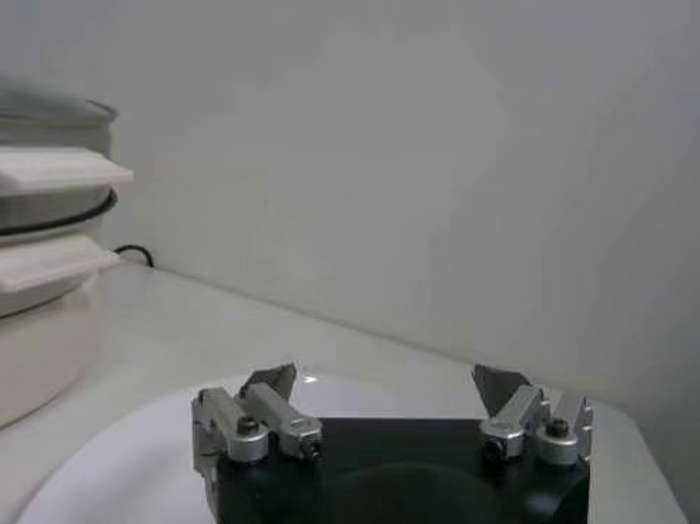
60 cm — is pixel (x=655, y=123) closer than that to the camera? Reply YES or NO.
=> YES
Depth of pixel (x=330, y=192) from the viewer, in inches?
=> 21.5
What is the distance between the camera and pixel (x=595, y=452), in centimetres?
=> 42.4
